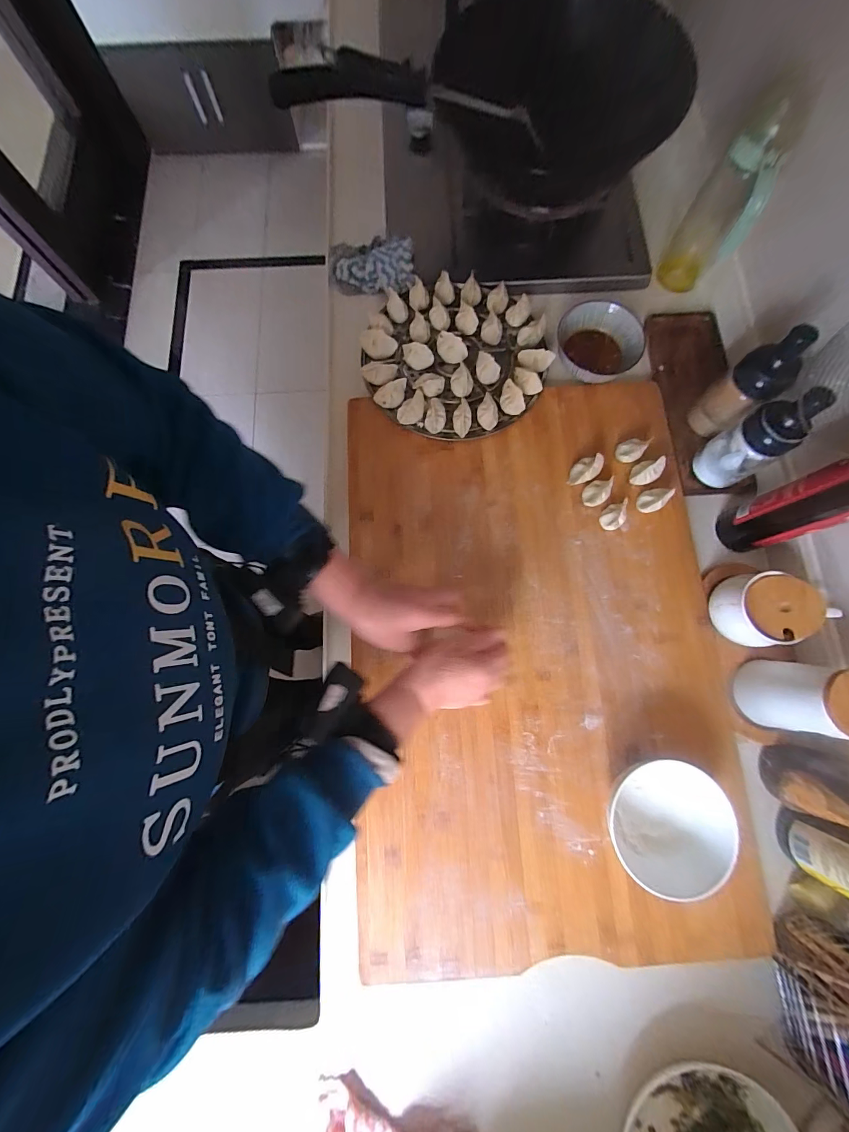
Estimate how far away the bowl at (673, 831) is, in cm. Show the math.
Edges: (673, 759), (673, 903)
Real size ≈ 14.9 cm
Apparent size = 903 - 759 = 144 px
Focal length ≈ 390 px
Distance = focal length × real size / apparent size = 390 × 14.9 / 144 = 40.4 cm
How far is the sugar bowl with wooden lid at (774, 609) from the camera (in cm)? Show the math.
Edges: (711, 625), (840, 611)
Real size ≈ 15.1 cm
Apparent size = √((840 - 711)² + (625 - 611)²) = 130 px
Distance = focal length × real size / apparent size = 390 × 15.1 / 130 = 45.3 cm
